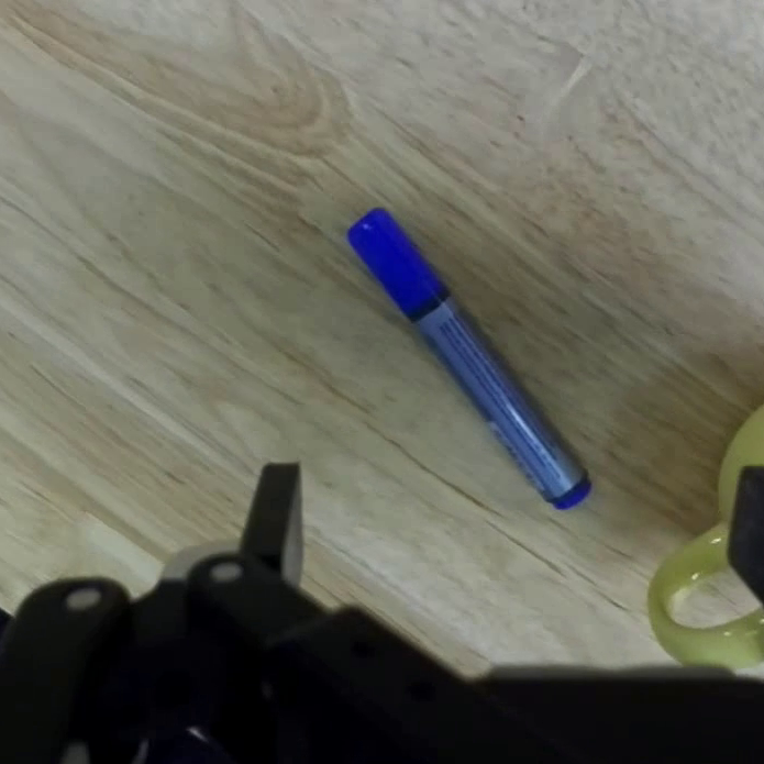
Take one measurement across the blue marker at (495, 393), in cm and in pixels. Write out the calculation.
Actual span ≈ 12.7 cm
Endpoints: (361, 217), (579, 503)
Span in the image = √((579 - 361)² + (503 - 217)²) = 360 px
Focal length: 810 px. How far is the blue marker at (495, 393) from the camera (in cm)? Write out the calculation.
Distance from the camera = focal length · actual span / span in the image = 810 · 12.7 / 360 = 28.6 cm
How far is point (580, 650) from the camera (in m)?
0.33
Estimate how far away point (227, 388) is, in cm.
31.5
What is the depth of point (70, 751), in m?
0.08
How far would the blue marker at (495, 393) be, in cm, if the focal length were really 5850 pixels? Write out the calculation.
Distance from the camera = focal length · actual span / span in the image = 5850 · 12.7 / 360 = 206.4 cm
